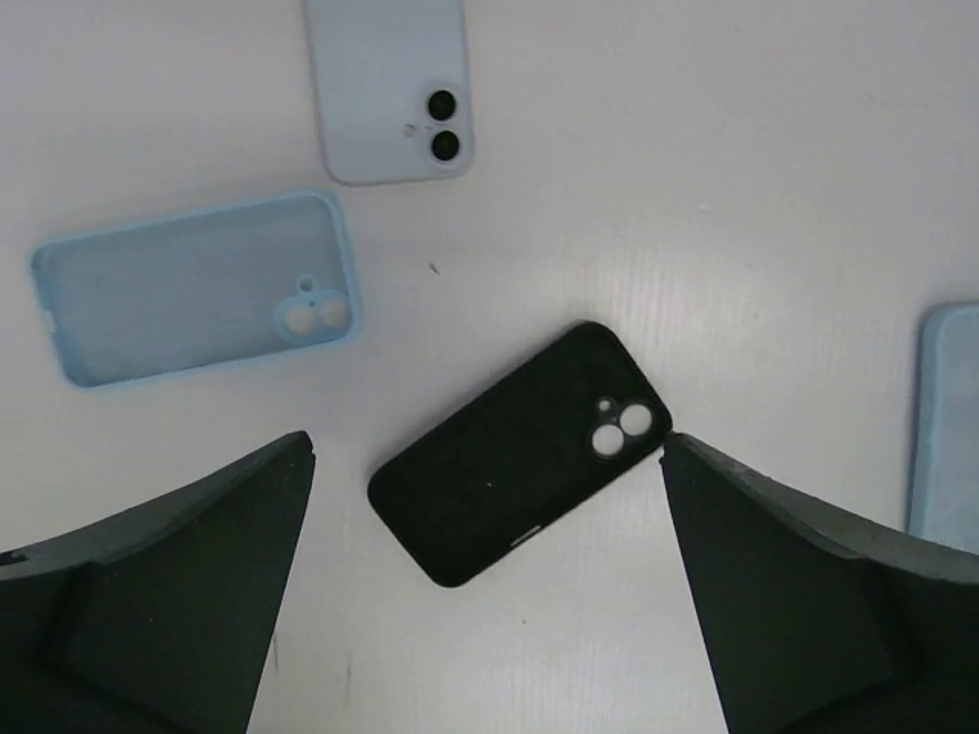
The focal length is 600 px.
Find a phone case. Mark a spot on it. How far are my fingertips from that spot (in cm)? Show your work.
Where the fingertips would meet: at (486, 445), depth ≈ 14.9 cm
Phone case: at (242, 282), depth ≈ 29.2 cm
Ahead = object depth − fingertip depth = 29.2 − 14.9 = 14.3 cm
Right of the fingertips ≈ -12.1 cm
Down from the fingertips ≈ -6.3 cm
Straight-line distance = √(ahead² + right² + down²) = √(14.3² + (-12.1)² + (-6.3)²) = 19.8 cm
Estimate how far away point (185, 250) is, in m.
0.289
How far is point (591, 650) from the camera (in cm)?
33.3
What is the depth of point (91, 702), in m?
0.070
